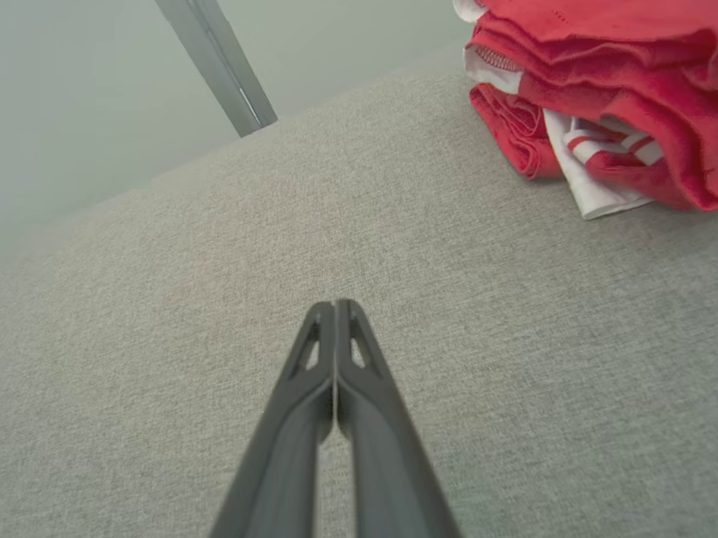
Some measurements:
What is the true 3D distance from the point at (83,31) to the point at (101,54)? Answer in m. Number only.
0.033
Determine whether the point at (101,54) or the point at (206,290) is closer to the camera.
point at (206,290)
Find the real distance, not the image one, between the point at (630,226) and the point at (695,100). Answer in m. Number only.
0.053
